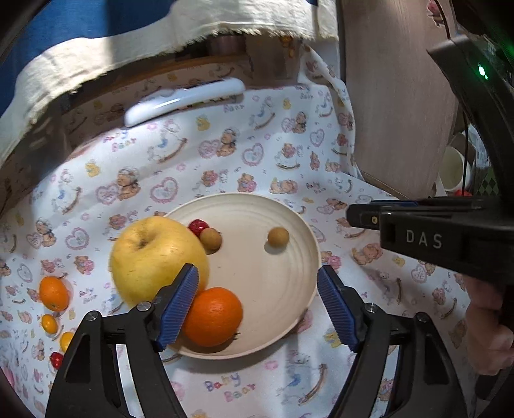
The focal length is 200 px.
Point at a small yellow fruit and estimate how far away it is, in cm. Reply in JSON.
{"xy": [277, 235], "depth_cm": 20.4}
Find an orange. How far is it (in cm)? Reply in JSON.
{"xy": [213, 320], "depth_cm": 11.8}
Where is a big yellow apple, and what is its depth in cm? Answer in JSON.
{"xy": [152, 250], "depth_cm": 12.2}
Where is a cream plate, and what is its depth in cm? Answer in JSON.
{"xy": [273, 283], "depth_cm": 18.0}
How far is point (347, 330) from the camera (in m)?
0.07
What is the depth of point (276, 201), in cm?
23.4
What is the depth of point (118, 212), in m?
0.19
